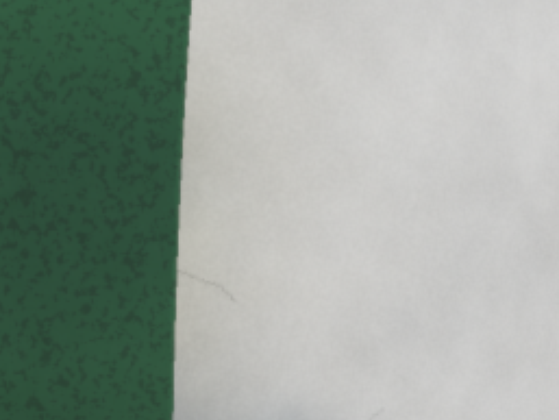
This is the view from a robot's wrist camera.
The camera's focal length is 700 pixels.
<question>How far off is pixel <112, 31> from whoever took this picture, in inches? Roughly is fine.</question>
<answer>approximately 3 in</answer>
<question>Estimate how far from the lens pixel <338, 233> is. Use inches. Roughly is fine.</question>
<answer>approximately 6 in</answer>
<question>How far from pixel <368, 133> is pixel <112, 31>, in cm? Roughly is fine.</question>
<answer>approximately 7 cm</answer>
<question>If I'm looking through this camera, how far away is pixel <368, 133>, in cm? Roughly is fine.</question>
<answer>approximately 14 cm</answer>
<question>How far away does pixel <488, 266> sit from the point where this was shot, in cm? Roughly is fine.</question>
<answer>approximately 16 cm</answer>
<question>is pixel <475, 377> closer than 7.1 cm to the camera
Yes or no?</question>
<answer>no</answer>
